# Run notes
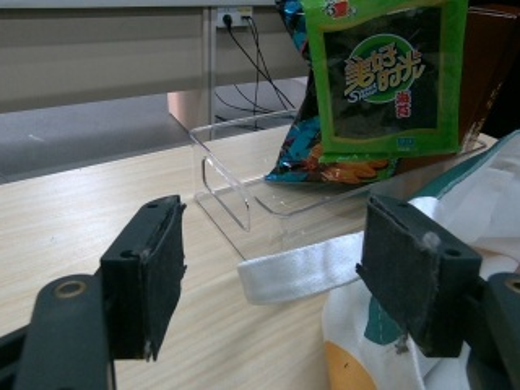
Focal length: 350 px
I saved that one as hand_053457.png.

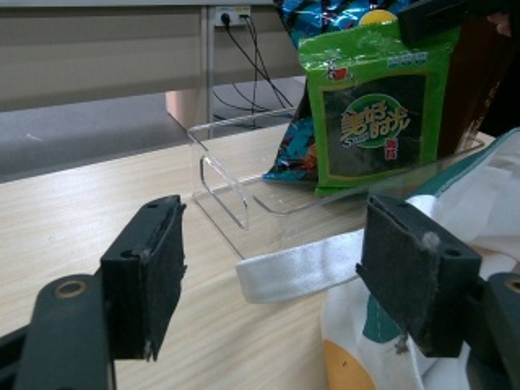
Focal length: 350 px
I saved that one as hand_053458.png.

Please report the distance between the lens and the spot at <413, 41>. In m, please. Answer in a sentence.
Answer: Along the camera's viewing axis, the spot at <413, 41> is 0.268 metres out.
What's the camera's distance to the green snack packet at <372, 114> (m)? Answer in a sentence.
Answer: The distance from the camera to the green snack packet at <372, 114> is 0.310 metres.
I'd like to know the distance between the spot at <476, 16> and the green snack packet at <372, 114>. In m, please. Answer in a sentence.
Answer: Taking depth into account, the spot at <476, 16> and the green snack packet at <372, 114> are 0.099 metres apart.
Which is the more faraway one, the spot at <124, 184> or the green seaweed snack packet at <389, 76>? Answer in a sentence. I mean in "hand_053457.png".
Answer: Of the spot at <124, 184> and the green seaweed snack packet at <389, 76>, the one sitting further away is the spot at <124, 184>.
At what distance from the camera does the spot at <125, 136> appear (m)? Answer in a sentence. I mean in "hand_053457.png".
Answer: In camera coordinates, the spot at <125, 136> has a depth of 1.902 metres.
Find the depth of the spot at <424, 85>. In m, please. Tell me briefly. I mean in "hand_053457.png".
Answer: The depth of the spot at <424, 85> is 0.288 metres.
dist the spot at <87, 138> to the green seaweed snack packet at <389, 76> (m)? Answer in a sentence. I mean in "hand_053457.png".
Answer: The vector from the spot at <87, 138> to the green seaweed snack packet at <389, 76> has a length of 1.882 metres.
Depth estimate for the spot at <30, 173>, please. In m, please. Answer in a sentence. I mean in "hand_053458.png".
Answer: From where the picture was taken, the spot at <30, 173> is about 1.536 metres away.
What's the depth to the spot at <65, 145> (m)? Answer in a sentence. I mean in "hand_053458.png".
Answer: The camera is separated from the spot at <65, 145> by 1.758 metres.
